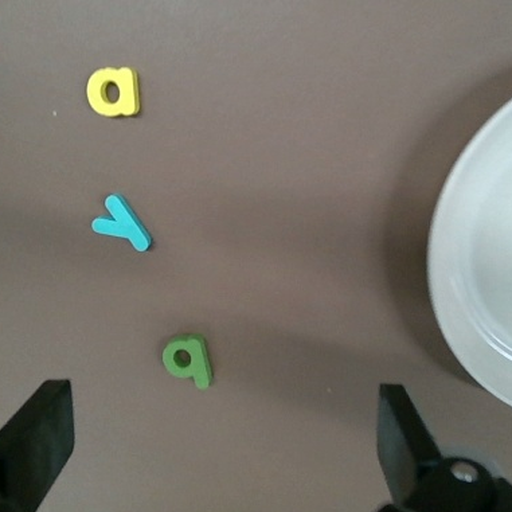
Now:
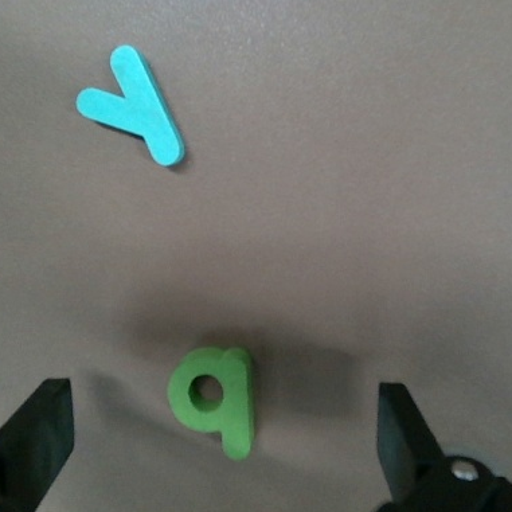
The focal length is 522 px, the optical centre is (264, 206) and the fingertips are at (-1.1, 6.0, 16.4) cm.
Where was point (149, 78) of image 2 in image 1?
[127, 210]
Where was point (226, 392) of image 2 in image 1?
[192, 357]
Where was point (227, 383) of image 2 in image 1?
[192, 352]
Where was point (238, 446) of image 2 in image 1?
[203, 383]
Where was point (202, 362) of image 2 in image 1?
[178, 343]
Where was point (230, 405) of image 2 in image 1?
[195, 363]
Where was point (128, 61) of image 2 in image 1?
[115, 202]
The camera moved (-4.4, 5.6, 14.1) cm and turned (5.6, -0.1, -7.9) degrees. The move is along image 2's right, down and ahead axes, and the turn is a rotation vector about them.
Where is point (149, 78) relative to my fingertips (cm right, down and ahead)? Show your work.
Same point in image 1: (127, 210)
Lens distortion: small
Corrected for the turn = (127, 210) rotated by (-5.6, 0.1, 7.9) degrees = (125, 242)
Disparity in y = 242 - 78 = 164 px
Pixels from centre = 242 - 206 = 36 px
Depth = (focal length · move down - pixels from centre · move ahead) / disparity = (522 · 5.6 - 36 · 14.1) / 164 = (2923.2 - 507.6) / 164 = 2415.6 / 164 = 14.7 cm
Right of the camera = (x - centre x) · depth / focal length = (149 - 264) · 14.7 / 522 = -3.2 cm
Down from the camera = (y - centre y) · depth / focal length = (78 - 206) · 14.7 / 522 = -3.6 cm
From the fingertips = (right, down, depth) - fingertips = (-3.2, -3.6, 14.7) - (-1.1, 6.0, 16.4) = (-2.1, -9.6, -1.7) cm
If I closed now, would that point be between the fingertips? no
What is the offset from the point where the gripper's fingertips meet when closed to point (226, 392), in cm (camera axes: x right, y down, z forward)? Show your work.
Same point in image 1: (192, 357)
Lens distortion: small
Corrected for the turn = (192, 357) rotated by (-5.6, 0.1, 7.9) degrees = (166, 402)
Disparity in x = 166 - 226 = -60 px
Pixels from centre = 166 - 264 = -98 px
Depth = (focal length · move right - pixels from centre · move ahead) / disparity = (522 · (-4.4) - (-98) · 14.1) / (-60) = (-2296.8 - (-1381.8)) / (-60) = -915 / (-60) = 15.2 cm
Right of the camera = (x - centre x) · depth / focal length = (226 - 264) · 15.2 / 522 = -1.1 cm
Down from the camera = (y - centre y) · depth / focal length = (392 - 206) · 15.2 / 522 = 5.4 cm
From the fingertips = (right, down, depth) - fingertips = (-1.1, 5.4, 15.2) - (-1.1, 6.0, 16.4) = (0.0, -0.6, -1.2) cm
If I closed now, would that point be between the fingertips? yes
